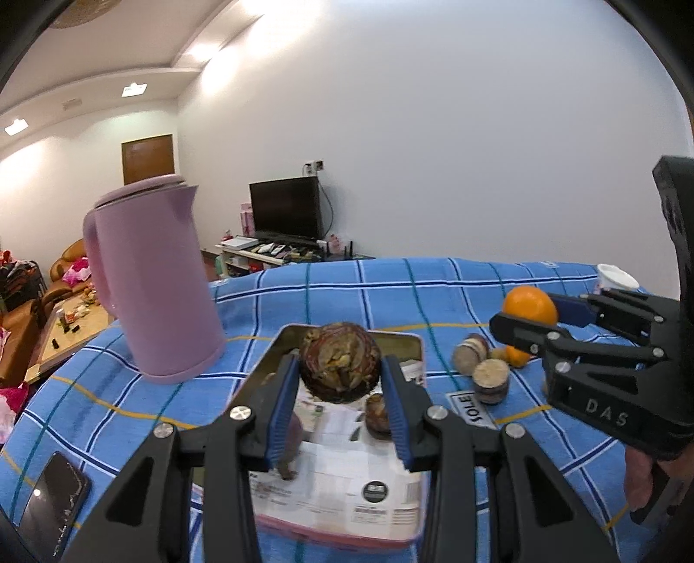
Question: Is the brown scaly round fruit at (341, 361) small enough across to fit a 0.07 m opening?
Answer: yep

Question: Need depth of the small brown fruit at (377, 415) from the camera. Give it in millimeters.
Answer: 193

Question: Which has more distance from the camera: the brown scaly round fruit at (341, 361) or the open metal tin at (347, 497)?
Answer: open metal tin

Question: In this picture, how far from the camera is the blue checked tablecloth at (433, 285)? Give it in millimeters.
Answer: 379

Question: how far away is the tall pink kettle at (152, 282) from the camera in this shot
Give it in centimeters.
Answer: 22.1

